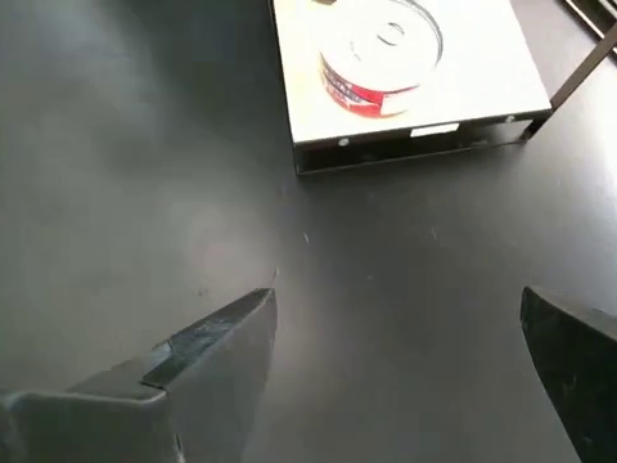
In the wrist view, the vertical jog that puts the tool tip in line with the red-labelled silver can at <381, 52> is 7.2 cm up.
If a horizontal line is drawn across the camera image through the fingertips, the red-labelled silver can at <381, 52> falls above it.
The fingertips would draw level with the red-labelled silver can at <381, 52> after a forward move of 21.6 cm.
